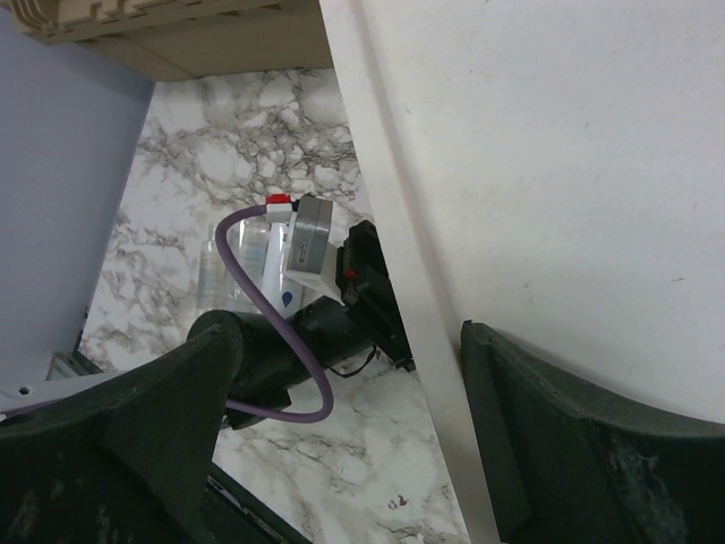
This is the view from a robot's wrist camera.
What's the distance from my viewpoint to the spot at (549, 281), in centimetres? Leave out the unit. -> 14.8
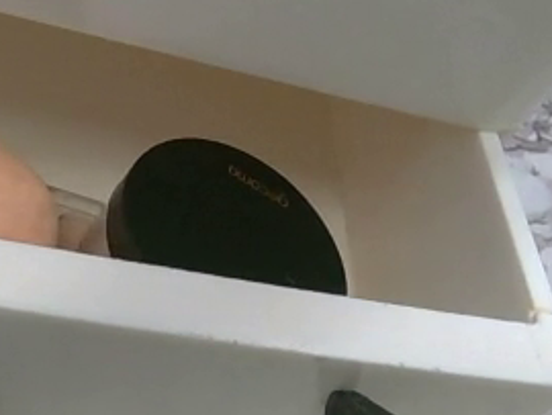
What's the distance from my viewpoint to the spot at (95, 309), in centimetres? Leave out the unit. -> 12.7
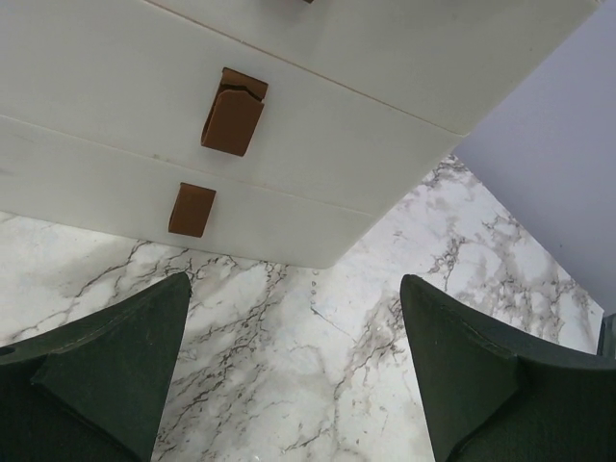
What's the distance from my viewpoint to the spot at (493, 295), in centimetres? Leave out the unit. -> 41.2
